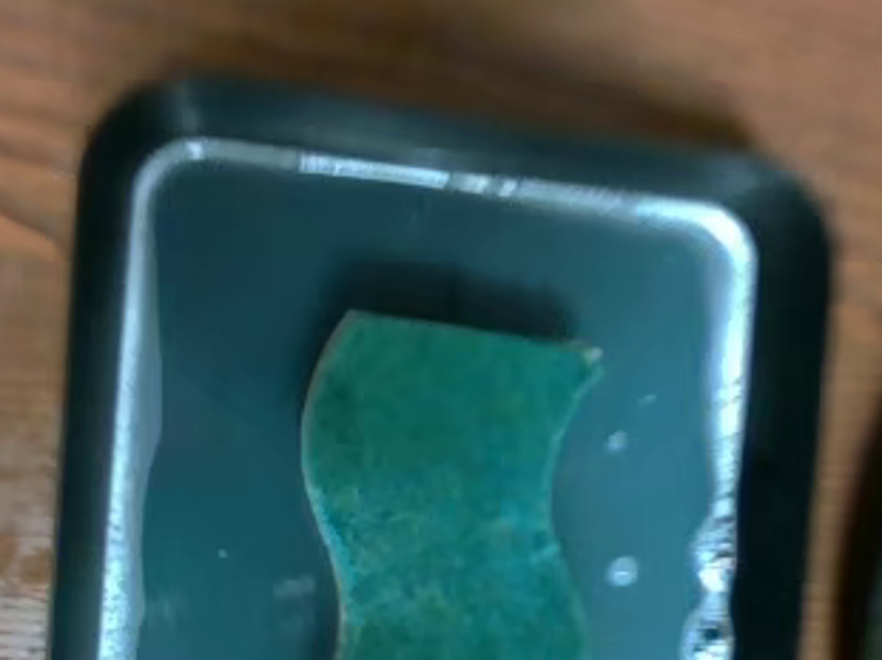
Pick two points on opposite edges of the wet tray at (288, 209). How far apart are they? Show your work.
Physical size ≈ 19.5 cm
Edges: (65, 494), (803, 540)
Size in pixels = √((803 - 65)² + (540 - 494)²) = 739 px
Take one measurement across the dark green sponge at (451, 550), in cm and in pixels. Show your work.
Physical size ≈ 6.1 cm
Edges: (327, 547), (561, 554)
Size in pixels = √((561 - 327)² + (554 - 547)²) = 234 px
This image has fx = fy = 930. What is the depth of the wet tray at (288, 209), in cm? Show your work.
Depth = focal length · physical size / size in pixels = 930 · 19.5 / 739 = 24.5 cm
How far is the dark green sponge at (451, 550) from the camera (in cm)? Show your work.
Depth = focal length · physical size / size in pixels = 930 · 6.1 / 234 = 24.2 cm
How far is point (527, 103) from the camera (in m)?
0.265
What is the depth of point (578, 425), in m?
0.262
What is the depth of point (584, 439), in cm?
26.2
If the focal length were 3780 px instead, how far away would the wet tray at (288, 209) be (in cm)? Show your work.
Depth = focal length · physical size / size in pixels = 3780 · 19.5 / 739 = 99.7 cm
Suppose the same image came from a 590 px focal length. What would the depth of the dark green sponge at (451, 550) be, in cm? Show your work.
Depth = focal length · physical size / size in pixels = 590 · 6.1 / 234 = 15.4 cm
